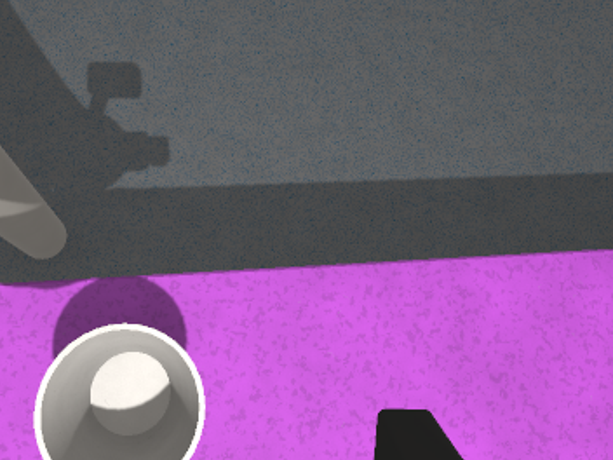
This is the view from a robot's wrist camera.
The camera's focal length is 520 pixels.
Between the spot at pixel (140,96) and the cup at pixel (119,413), what's closest to the camera? Answer in a sentence.
The cup at pixel (119,413) is closest.
Depth ordering question: the spot at pixel (540,114) in front of the spot at pixel (53,185) relative to the camera? (yes/no)
No
From this vantage point, how far off is the spot at pixel (552,16)? [centimetres] Answer in a sentence.
I'd say 143.5cm.
is the spot at pixel (518,11) nearer to camera compared to the spot at pixel (192,40)
(yes/no)
No
Give me the range from the camera to the spot at pixel (371,187). [centimetres] Tell me briefly.
119.3cm.
